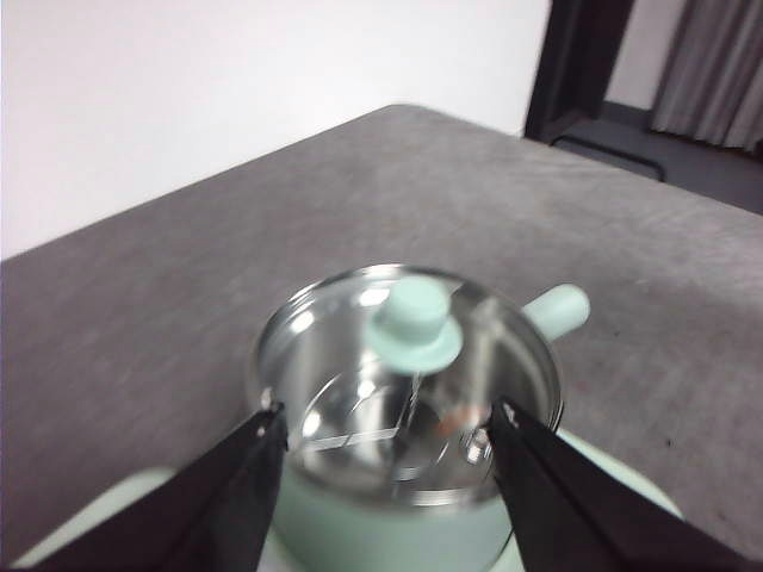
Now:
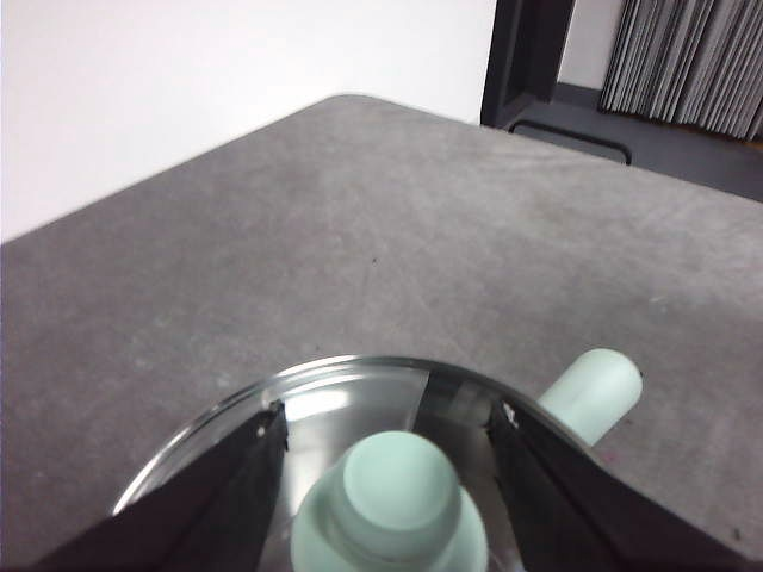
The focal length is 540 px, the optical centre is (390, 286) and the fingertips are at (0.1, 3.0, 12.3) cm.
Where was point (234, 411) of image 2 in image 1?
[328, 291]
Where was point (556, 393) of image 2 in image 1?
[529, 306]
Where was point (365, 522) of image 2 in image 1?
[404, 313]
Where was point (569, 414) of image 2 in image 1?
[534, 318]
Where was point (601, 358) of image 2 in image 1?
[563, 291]
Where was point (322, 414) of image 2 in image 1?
[378, 301]
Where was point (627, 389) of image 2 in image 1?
[578, 309]
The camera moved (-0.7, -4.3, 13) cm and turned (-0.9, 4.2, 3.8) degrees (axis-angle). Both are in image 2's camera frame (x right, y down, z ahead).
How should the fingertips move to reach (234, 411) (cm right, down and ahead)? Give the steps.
Match in image 1: (328, 291)
Lens distortion: small
Without the rotation = (328, 291) rotated by (0.9, -4.2, -3.8) degrees = (288, 288)
Shift in y = 288 - 411 = -123 px
Pixels from centre = 288 - 286 = 2 px
Depth = (focal length * move down - pixels from centre * move ahead) / shift = (540 * (-4.3) - 2 * 13) / (-123) = (-2322 - 26) / (-123) = -2348 / (-123) = 19.1 cm
Right of the camera = (x - centre x) * depth / focal length = (234 - 390) * 19.1 / 540 = -5.5 cm
Down from the camera = (y - centre y) * depth / focal length = (411 - 286) * 19.1 / 540 = 4.4 cm
From the fingertips = (right, down, depth) - fingertips = (-5.5, 4.4, 19.1) - (0.1, 3.0, 12.3) = (-5.6, 1.4, 6.8) cm
Would closing now pinch that exact spot? no
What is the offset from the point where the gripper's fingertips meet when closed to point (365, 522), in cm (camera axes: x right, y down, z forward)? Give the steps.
Match in image 1: (404, 313)
Lens distortion: small
Without the rotation = (404, 313) rotated by (0.9, -4.2, -3.8) degrees = (366, 305)
Shift in y = 305 - 522 = -217 px
Pixels from centre = 305 - 286 = 19 px
Depth = (focal length * move down - pixels from centre * move ahead) / shift = (540 * (-4.3) - 19 * 13) / (-217) = (-2322 - 247) / (-217) = -2569 / (-217) = 11.8 cm
Right of the camera = (x - centre x) * depth / focal length = (365 - 390) * 11.8 / 540 = -0.5 cm
Down from the camera = (y - centre y) * depth / focal length = (522 - 286) * 11.8 / 540 = 5.2 cm
From the fingertips = (right, down, depth) - fingertips = (-0.5, 5.2, 11.8) - (0.1, 3.0, 12.3) = (-0.6, 2.2, -0.5) cm
Would closing now pinch that exact spot? no
